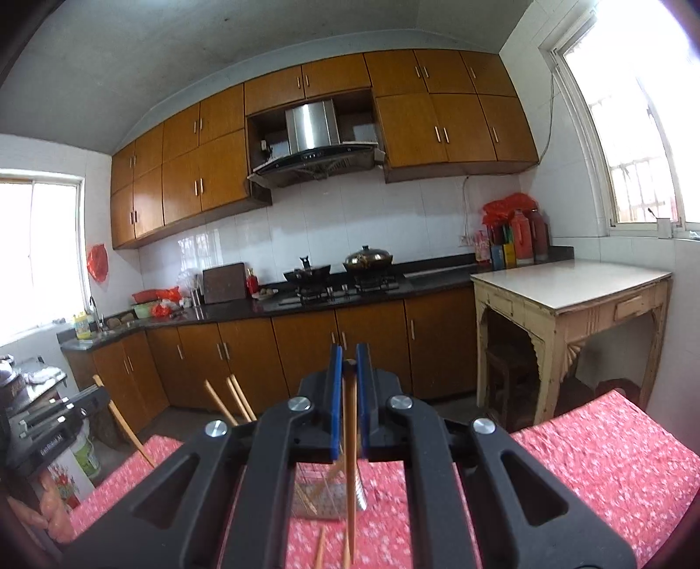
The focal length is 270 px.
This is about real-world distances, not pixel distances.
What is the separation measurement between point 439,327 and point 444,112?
4.449 feet

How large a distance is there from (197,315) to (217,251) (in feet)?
2.05

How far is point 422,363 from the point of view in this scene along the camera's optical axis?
1.45 meters

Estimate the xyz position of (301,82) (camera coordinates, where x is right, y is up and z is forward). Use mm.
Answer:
(-330, 1402, 1443)

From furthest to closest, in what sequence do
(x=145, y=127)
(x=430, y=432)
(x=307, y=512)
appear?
(x=145, y=127) → (x=307, y=512) → (x=430, y=432)

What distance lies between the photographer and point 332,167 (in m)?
1.68

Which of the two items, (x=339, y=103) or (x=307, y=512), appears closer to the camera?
(x=307, y=512)

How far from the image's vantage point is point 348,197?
190.0 cm

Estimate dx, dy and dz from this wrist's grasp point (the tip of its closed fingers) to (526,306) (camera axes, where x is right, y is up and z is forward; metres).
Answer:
(0.581, -0.032, 0.614)

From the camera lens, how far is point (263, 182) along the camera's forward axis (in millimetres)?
1683

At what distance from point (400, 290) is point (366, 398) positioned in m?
1.38

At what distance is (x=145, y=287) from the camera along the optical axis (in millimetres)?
2172

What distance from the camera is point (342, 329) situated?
1449 mm

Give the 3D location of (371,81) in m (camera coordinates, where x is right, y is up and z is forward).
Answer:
(0.150, 1.359, 1.406)

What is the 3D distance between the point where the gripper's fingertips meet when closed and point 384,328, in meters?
1.33

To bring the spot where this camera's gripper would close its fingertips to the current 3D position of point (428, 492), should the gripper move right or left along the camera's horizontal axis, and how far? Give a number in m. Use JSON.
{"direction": "right", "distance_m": 0.016}

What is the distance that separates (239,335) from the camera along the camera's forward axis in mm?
1510

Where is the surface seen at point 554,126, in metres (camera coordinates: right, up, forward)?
(1.289, 0.999, 1.090)

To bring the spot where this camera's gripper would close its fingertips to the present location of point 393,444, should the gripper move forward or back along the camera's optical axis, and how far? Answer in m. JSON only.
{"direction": "back", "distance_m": 0.064}

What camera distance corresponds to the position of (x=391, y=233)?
1.91 metres

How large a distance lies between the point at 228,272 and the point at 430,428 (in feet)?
7.11

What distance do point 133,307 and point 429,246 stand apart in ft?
8.53

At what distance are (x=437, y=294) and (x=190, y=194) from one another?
5.839ft

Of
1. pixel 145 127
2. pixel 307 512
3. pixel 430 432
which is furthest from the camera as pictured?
pixel 145 127

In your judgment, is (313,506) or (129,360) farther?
(129,360)

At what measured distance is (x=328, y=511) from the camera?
0.31 metres

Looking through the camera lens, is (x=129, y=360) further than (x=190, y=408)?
No
